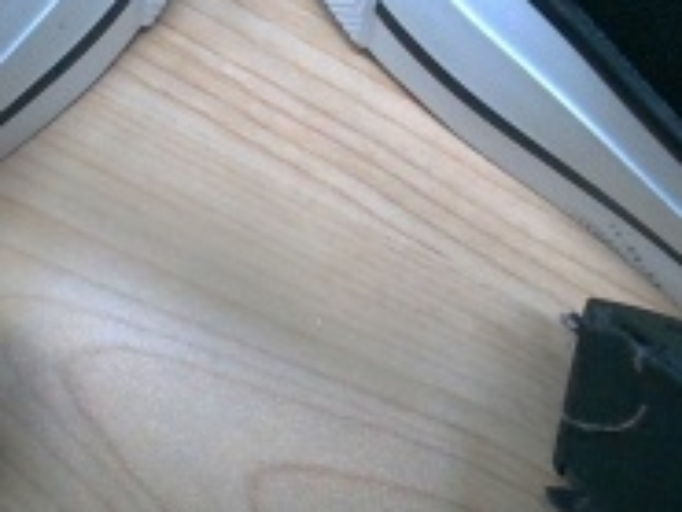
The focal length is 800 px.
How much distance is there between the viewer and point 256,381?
0.11m

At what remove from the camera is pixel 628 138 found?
0.349 ft

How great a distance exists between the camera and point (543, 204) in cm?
13.2

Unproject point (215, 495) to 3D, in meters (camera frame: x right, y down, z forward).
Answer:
(-0.016, 0.030, 0.099)

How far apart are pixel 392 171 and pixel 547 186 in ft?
0.07

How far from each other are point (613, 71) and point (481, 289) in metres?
0.03

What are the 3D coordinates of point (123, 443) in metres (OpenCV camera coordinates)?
(-0.028, 0.024, 0.100)

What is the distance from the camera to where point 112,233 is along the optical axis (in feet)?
0.38

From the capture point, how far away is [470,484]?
0.347 ft

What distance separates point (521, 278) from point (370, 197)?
0.03 meters

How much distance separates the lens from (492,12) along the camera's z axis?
4.48 inches

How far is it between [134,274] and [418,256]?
0.138ft

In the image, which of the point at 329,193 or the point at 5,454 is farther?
the point at 329,193

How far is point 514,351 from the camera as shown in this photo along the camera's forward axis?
0.12m

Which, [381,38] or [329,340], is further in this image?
[381,38]

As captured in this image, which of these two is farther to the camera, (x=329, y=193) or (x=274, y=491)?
(x=329, y=193)

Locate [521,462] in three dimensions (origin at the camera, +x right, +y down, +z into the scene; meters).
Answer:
(0.023, 0.027, 0.109)

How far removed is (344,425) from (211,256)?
31 mm

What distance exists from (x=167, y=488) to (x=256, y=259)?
0.119ft

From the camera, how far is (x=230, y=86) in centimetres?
13.6

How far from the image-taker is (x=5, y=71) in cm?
10.4
